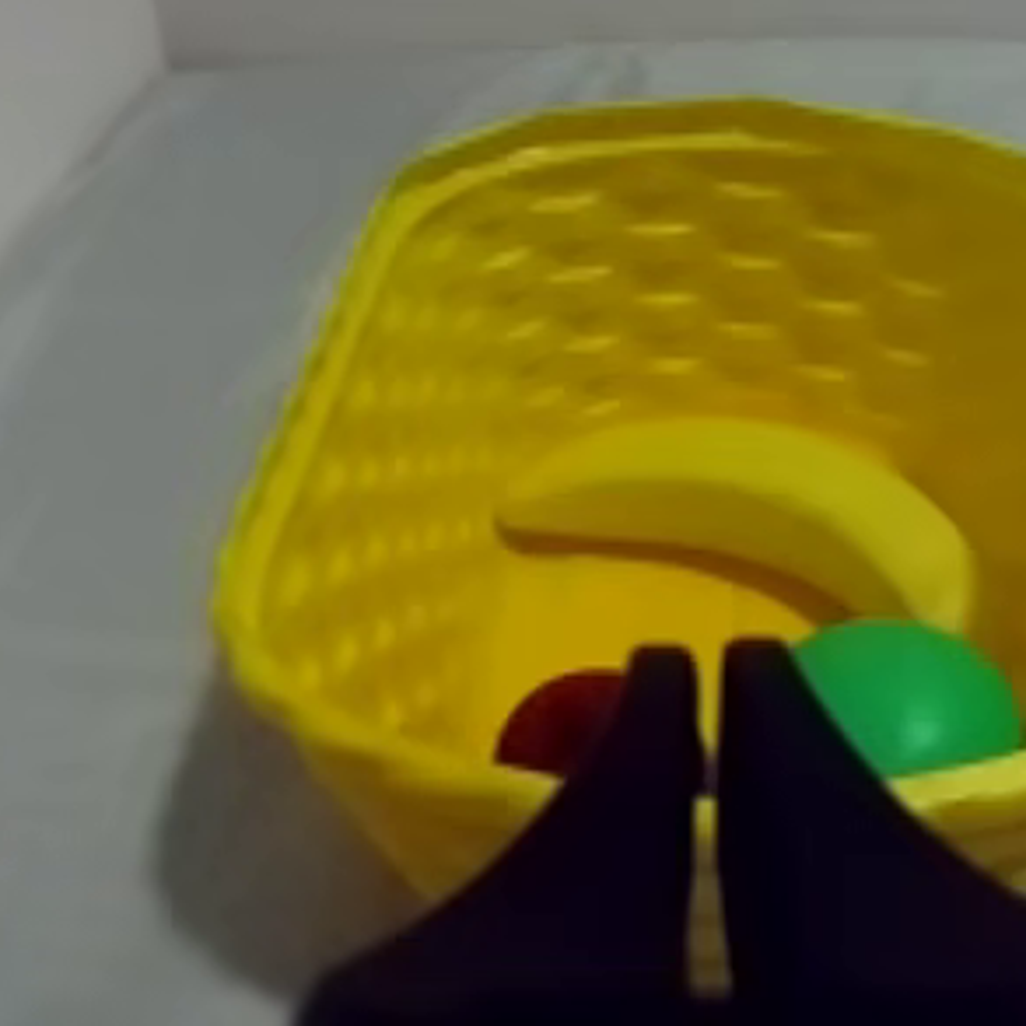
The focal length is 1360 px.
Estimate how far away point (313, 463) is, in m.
0.293
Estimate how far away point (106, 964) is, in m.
0.300
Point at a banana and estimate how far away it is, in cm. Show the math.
Location: (737, 488)
Opposite edges: (733, 558), (764, 425)
Size in the image = √((764 - 733)² + (558 - 425)²) = 137 px
True size ≈ 4.1 cm
Distance = focal length · true size / size in the image = 1360 · 4.1 / 137 = 40.7 cm
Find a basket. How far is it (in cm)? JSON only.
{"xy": [842, 274], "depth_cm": 39.5}
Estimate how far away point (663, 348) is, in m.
0.414
